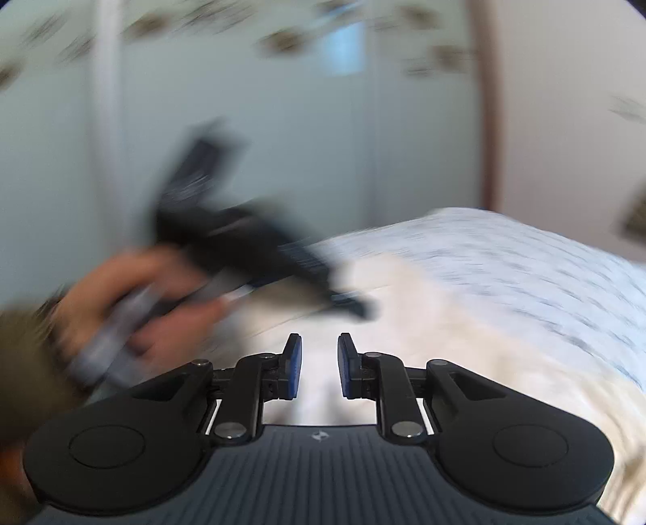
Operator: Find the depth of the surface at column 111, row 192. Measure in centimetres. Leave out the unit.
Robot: 63.3
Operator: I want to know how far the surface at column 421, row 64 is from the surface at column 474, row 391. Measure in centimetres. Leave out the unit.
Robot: 134.2
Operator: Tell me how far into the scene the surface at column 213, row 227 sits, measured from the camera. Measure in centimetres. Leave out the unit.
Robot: 17.3
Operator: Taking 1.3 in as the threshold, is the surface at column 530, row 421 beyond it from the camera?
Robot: yes
